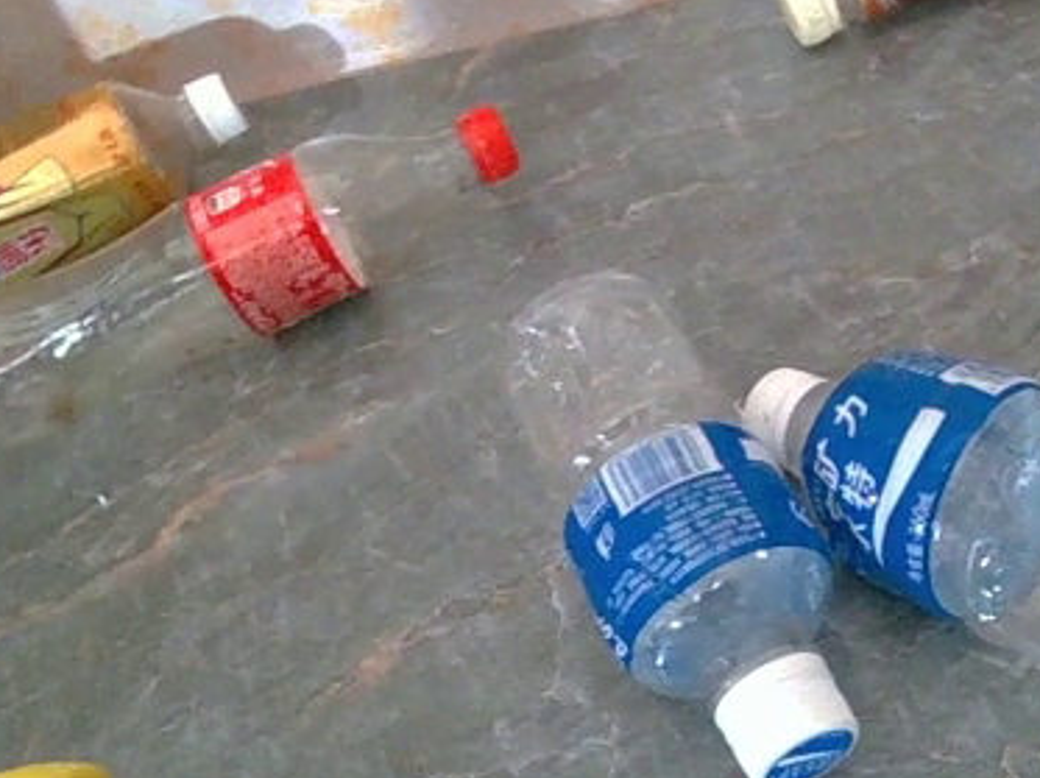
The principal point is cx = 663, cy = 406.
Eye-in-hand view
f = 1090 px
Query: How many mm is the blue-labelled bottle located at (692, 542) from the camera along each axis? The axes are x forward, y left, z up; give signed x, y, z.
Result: (272, -7, -34)
